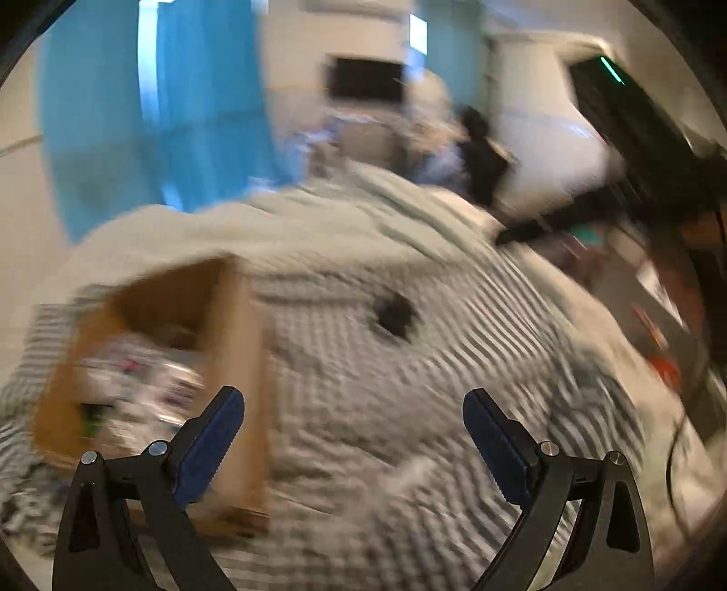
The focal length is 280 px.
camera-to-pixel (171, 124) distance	5.1 feet.
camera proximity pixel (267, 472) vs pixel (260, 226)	Pixel (267, 472).
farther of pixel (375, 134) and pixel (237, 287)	Pixel (375, 134).
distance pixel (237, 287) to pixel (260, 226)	1.4 feet.
